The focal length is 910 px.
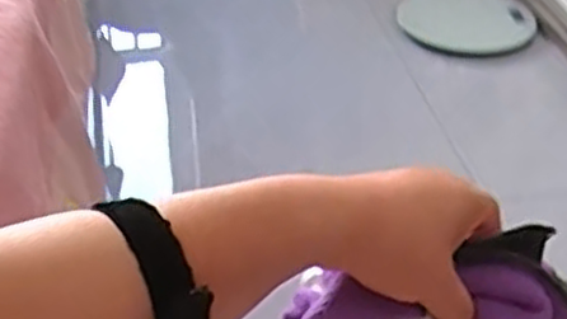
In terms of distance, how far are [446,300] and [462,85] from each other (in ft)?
4.318

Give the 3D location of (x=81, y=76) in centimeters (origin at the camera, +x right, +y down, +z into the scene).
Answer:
(-24.6, -10.1, 111.0)

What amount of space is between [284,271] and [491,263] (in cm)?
11.7

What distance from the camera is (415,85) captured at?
1770mm

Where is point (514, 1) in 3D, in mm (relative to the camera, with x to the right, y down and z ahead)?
(483, -329, 1914)

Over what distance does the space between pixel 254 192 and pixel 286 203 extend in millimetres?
15

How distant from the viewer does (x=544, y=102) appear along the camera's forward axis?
5.474ft

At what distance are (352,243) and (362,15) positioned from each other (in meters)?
1.580

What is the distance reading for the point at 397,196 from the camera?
42.7 cm

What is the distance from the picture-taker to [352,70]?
1905mm

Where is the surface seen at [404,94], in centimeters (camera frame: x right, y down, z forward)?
(23.7, -12.6, 178.2)

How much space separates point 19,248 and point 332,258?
0.146m

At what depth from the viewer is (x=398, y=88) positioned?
5.900 ft

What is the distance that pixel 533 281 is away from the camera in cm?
47.0

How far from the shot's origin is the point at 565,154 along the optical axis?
1.557 metres

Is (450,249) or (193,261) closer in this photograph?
(193,261)

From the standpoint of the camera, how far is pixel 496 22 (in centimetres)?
182.7

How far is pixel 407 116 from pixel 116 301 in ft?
4.633

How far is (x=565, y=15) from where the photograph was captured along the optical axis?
183.5 centimetres
